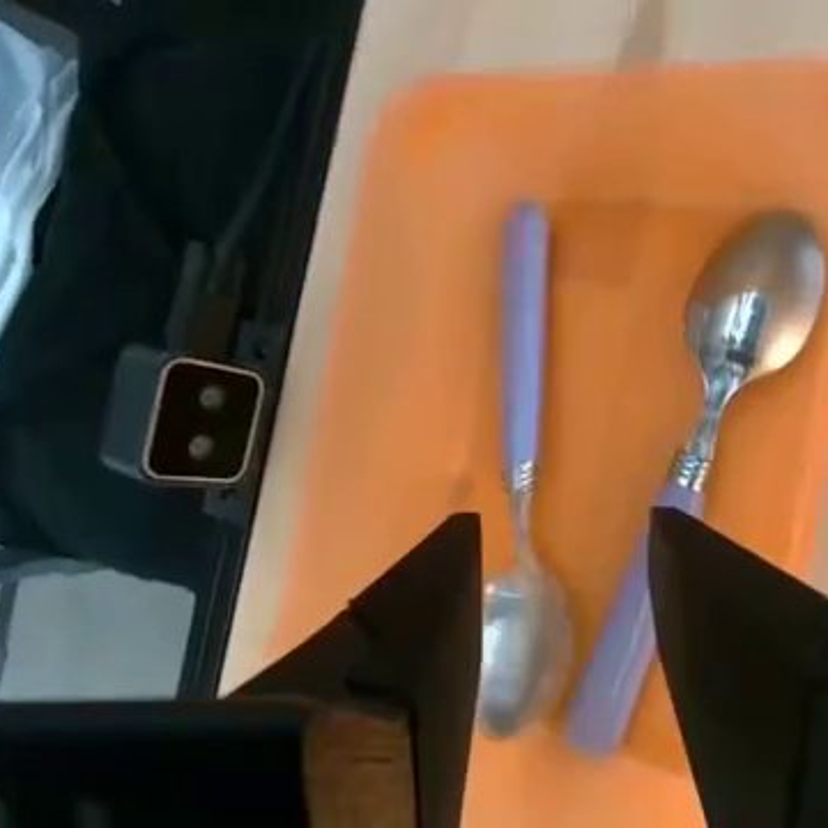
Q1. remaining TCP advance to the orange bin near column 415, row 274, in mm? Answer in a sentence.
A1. Only counting the approach direction, the orange bin near column 415, row 274 is forward of the fingertip plane by 166 mm.

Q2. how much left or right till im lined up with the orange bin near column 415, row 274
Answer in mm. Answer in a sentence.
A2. Measured left/right from the fingertips, the orange bin near column 415, row 274 sits 39 mm to the left.

